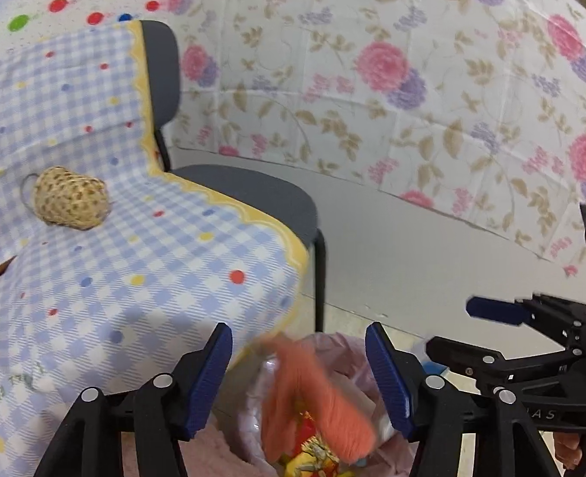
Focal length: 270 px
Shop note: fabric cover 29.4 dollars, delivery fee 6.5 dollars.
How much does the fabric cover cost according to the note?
29.4 dollars
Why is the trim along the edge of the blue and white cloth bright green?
The trim along the edge of that cloth is yellow, not green.
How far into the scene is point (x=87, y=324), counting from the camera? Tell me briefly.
Looks like 6.5 inches.
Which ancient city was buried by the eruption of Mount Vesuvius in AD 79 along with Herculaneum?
Pompeii was buried along with Herculaneum by the eruption.
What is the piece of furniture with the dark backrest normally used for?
It is a chair, which is normally used for sitting on.
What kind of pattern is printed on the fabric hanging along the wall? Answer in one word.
Floral
